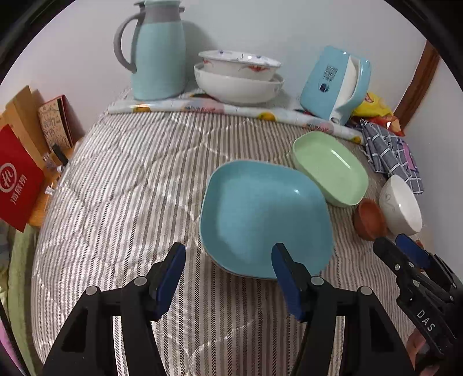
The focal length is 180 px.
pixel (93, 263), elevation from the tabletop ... 0.0 centimeters
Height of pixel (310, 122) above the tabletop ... 2.1 centimeters
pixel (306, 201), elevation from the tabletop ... 1.8 centimeters
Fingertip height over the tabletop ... 5.8 centimeters
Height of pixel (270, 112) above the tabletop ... 2.1 centimeters
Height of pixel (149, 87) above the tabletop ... 3.9 centimeters
